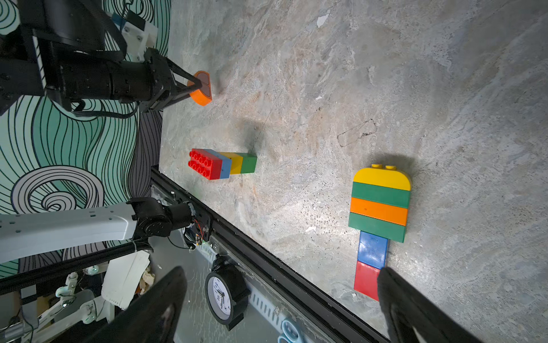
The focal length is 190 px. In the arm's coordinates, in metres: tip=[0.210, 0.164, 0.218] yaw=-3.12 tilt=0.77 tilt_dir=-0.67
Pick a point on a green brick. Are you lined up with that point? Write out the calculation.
Green brick: at (381, 194)
Spot straight below the gripper: (367, 212)
Error right in the picture ≈ 0.015 m
Error up in the picture ≈ 0.023 m
Picture right, in the arm's axes = (cos(yaw), sin(yaw)) = (cos(-3.12), sin(-3.12)) = (-1.000, -0.022)
Picture up, in the arm's axes = (-sin(yaw), cos(yaw)) = (0.022, -1.000)
Move = error right × picture right + error up × picture up = 0.015 × (-1.000, -0.022) + 0.023 × (0.022, -1.000) = (-0.014, -0.023) m
Target = tip + move = (0.210, 0.164) + (-0.014, -0.023) = (0.196, 0.141) m
Length of the move = √((-0.014)² + (-0.023)²) = 0.027 m
Lined up (within 0.02 m)? 0.027 ≥ 0.02, so no
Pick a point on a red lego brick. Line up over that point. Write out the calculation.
Red lego brick: at (206, 163)
Spot straight below the gripper: (367, 212)
Error right in the picture ≈ -0.219 m
Error up in the picture ≈ 0.057 m
Picture right, in the arm's axes = (cos(yaw), sin(yaw)) = (cos(-3.12), sin(-3.12)) = (-1.000, -0.022)
Picture up, in the arm's axes = (-sin(yaw), cos(yaw)) = (0.022, -1.000)
Move = error right × picture right + error up × picture up = -0.219 × (-1.000, -0.022) + 0.057 × (0.022, -1.000) = (0.220, -0.052) m
Target = tip + move = (0.210, 0.164) + (0.220, -0.052) = (0.430, 0.112) m
Length of the move = √(0.220² + (-0.052)²) = 0.226 m
Already lined up (within 0.02 m)? 0.226 ≥ 0.02, so no
